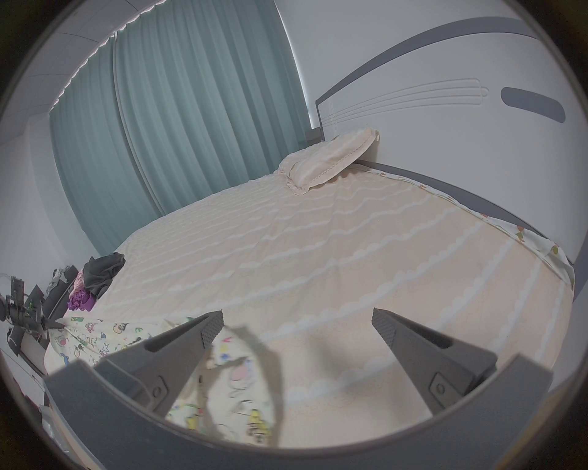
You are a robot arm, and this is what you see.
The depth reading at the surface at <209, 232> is 52.7 centimetres.
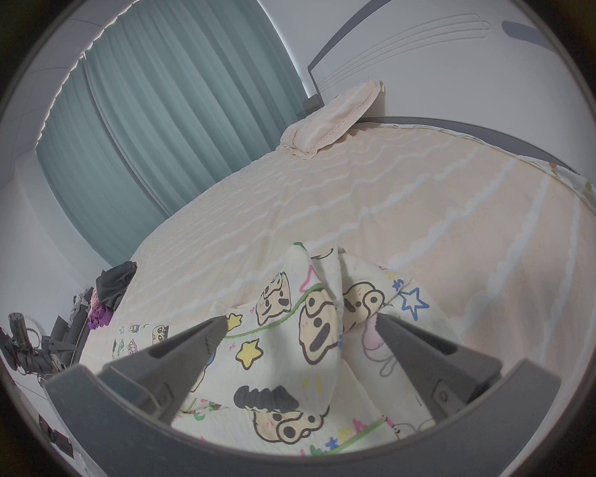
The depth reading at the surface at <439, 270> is 11.0 centimetres.
